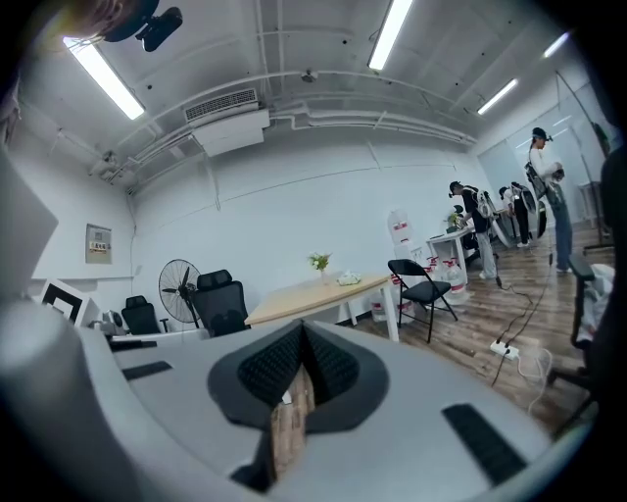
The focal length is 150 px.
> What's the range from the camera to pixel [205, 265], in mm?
1738 mm
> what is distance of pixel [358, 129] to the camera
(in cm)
217.5 cm
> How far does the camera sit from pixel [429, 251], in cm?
201.5 cm
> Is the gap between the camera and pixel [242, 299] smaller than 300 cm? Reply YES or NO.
YES
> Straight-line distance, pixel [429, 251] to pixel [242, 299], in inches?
109.1 in
